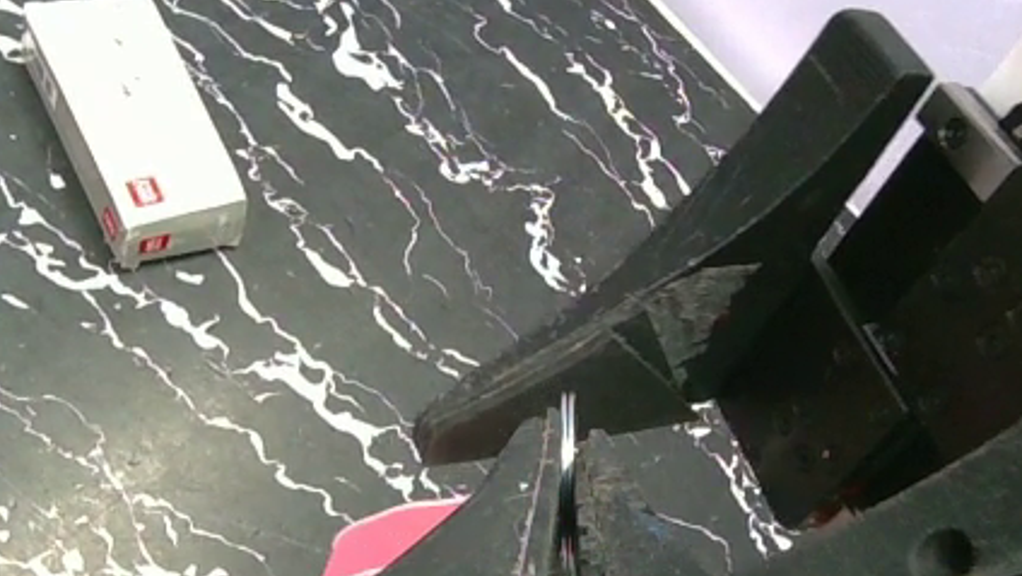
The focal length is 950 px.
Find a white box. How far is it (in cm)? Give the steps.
Pixel: (153, 167)
Endpoints: (78, 0), (192, 252)
Apparent span = sqrt((192 - 78)^2 + (252 - 0)^2) = 277 px
Actual span ≈ 11.9 cm
Distance from the camera = focal length * actual span / apparent span = 950 * 11.9 / 277 = 40.8 cm
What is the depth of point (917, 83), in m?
0.166
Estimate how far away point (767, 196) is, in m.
0.178
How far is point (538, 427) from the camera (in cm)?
14.0
